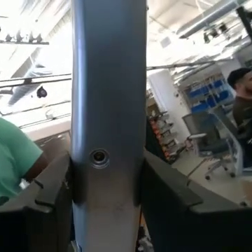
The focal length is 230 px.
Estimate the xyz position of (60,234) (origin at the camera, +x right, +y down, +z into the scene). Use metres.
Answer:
(-0.021, 0.034, 0.069)

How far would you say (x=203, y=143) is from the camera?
4.01m

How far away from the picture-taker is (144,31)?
0.284 ft

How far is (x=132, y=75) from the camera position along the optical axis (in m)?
0.09

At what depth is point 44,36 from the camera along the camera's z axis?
2.83 m

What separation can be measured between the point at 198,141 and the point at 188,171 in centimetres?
83.1

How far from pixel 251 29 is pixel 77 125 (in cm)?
223.7

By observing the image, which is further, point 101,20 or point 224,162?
point 224,162

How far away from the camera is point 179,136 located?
5.83m

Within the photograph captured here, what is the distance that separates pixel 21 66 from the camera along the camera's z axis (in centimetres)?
321.2

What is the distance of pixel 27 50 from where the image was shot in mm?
2914

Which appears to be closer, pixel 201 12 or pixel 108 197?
pixel 108 197

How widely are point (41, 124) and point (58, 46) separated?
278.0 centimetres

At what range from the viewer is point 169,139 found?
19.145 feet

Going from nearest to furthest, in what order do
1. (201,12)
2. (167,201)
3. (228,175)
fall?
(167,201)
(228,175)
(201,12)

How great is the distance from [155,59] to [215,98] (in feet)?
5.71

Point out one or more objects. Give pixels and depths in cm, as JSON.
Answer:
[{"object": "grey metallic bar", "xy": [108, 105], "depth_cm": 9.0}]

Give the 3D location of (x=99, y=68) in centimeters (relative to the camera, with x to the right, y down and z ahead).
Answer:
(-1.0, -2.2, 8.6)
